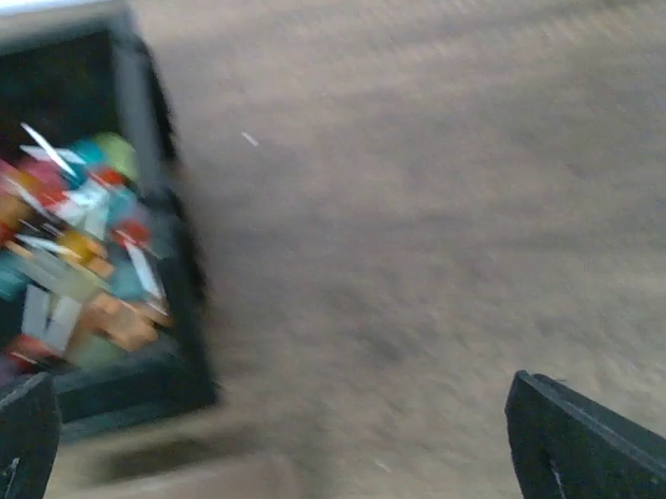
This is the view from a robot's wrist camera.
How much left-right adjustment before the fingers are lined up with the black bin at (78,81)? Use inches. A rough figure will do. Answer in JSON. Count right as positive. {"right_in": -4}
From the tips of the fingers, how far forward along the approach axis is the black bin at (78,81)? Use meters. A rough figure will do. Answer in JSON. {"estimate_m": 0.18}
